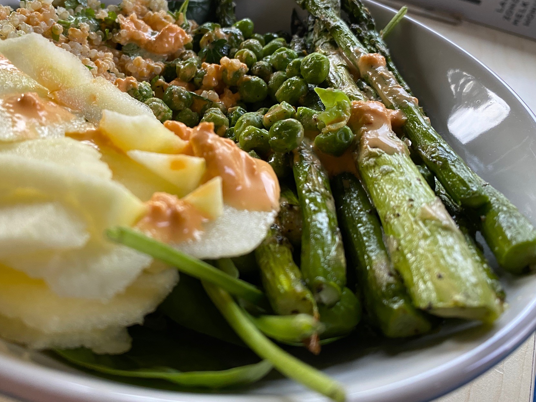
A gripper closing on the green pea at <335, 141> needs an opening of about 0.7 centimetres.
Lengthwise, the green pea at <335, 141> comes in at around 1.2 centimetres.
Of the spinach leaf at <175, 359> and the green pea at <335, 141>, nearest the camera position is the spinach leaf.
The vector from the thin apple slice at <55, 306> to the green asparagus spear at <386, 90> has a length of 13.4 centimetres.
